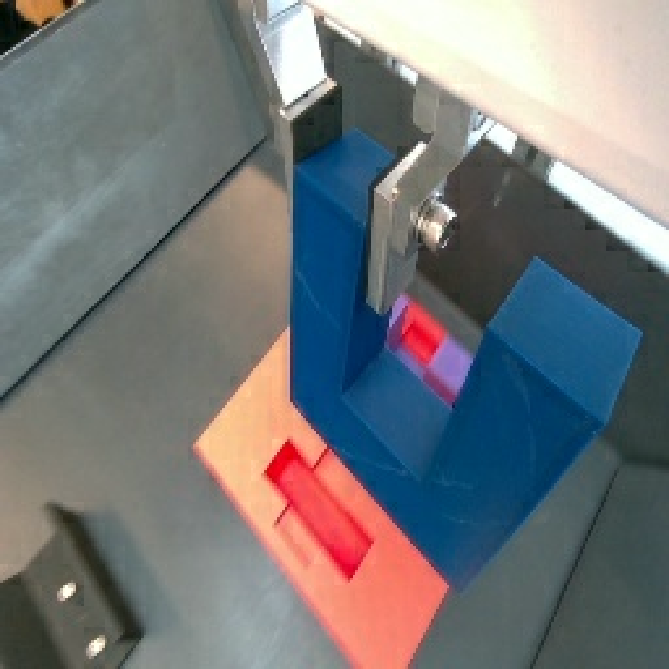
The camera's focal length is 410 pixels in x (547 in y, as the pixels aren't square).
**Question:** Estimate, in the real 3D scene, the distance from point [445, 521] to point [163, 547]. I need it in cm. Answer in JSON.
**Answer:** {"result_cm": 34.7}

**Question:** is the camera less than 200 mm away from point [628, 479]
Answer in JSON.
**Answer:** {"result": false}

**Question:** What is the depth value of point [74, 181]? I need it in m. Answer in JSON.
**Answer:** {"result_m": 0.478}

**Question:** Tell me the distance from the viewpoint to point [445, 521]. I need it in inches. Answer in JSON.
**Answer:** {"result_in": 5.6}

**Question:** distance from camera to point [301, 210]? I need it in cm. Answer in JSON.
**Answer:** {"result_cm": 13.3}

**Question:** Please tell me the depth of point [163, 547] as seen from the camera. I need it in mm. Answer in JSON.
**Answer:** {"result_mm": 401}

